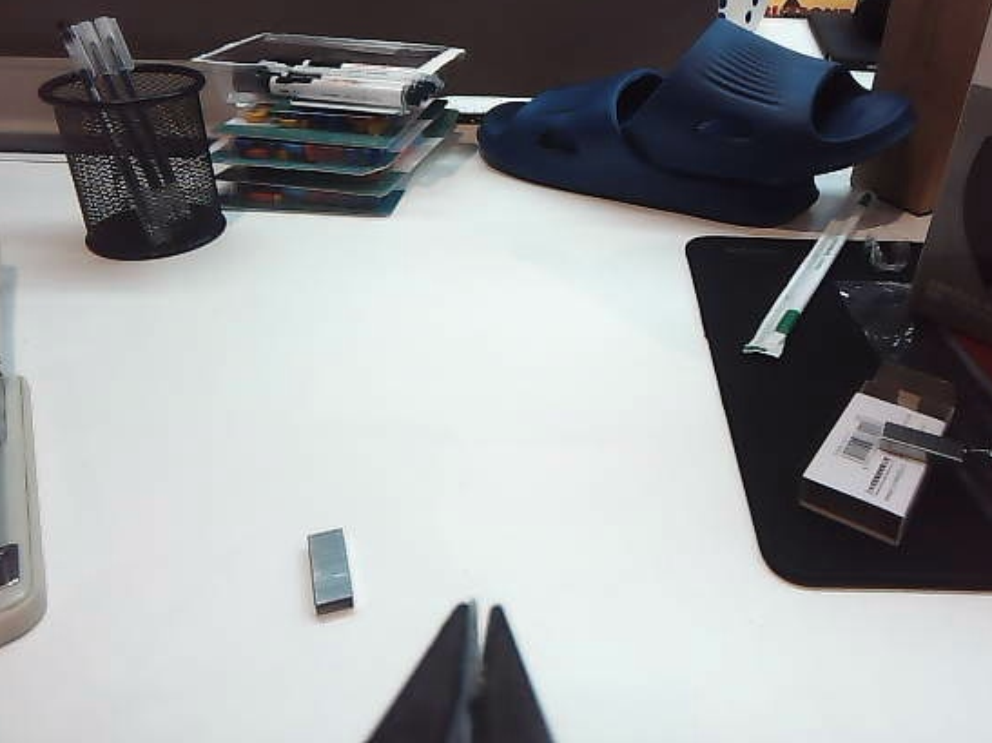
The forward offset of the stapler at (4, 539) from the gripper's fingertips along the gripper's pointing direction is 140 mm.
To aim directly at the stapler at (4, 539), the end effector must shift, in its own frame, down.
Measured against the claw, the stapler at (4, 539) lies left.
